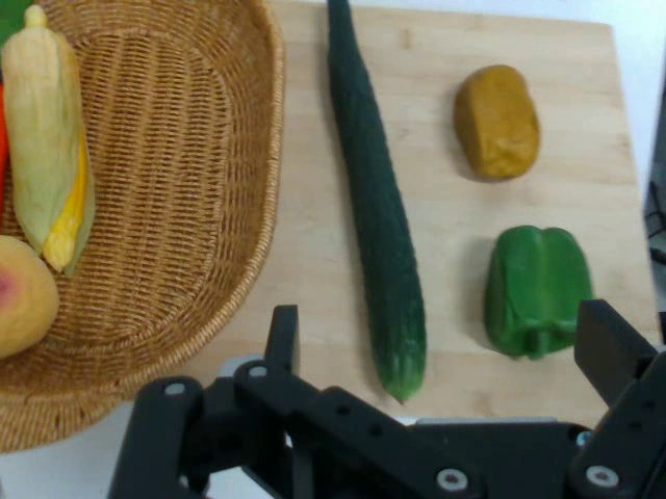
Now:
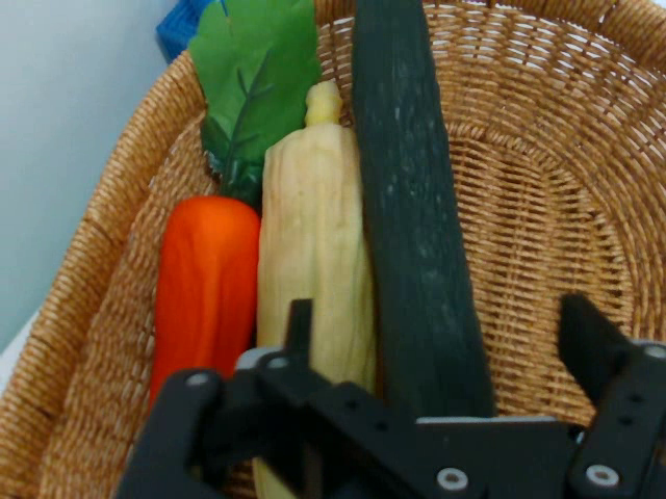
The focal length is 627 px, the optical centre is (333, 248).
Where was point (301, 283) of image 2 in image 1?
[22, 110]
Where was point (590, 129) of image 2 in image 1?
[204, 22]
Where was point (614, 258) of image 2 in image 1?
[222, 93]
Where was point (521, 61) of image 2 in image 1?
out of view
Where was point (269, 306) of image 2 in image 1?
[8, 127]
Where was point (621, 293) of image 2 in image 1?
[225, 110]
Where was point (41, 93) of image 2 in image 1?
out of view
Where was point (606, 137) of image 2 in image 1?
[213, 26]
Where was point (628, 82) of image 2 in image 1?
out of view
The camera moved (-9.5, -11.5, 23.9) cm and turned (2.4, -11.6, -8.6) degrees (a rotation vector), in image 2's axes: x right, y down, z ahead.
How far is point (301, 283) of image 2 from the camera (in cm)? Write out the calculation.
Match in image 1: (22, 110)
Lens distortion: small
Without the rotation = (22, 110) rotated by (-2.4, 11.6, 8.6) degrees = (189, 114)
Parallax in y = 114 - 283 = -169 px
Pixels from centre = 114 - 248 = -134 px
Depth = (focal length * move down - pixels from centre * move ahead) / parallax = (627 * (-11.5) - (-134) * 23.9) / (-169) = (-7210.5 - (-3202.6)) / (-169) = -4007.9 / (-169) = 23.7 cm
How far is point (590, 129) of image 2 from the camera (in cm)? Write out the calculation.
Match in image 1: (204, 22)
Lens distortion: small
Without the rotation = (204, 22) rotated by (-2.4, 11.6, 8.6) degrees = (365, 48)
Parallax in x = 365 - 590 = -225 px
Pixels from centre = 365 - 333 = 32 px
Depth = (focal length * move right - pixels from centre * move ahead) / parallax = (627 * (-9.5) - 32 * 23.9) / (-225) = (-5956.5 - 764.8) / (-225) = -6721.3 / (-225) = 29.9 cm
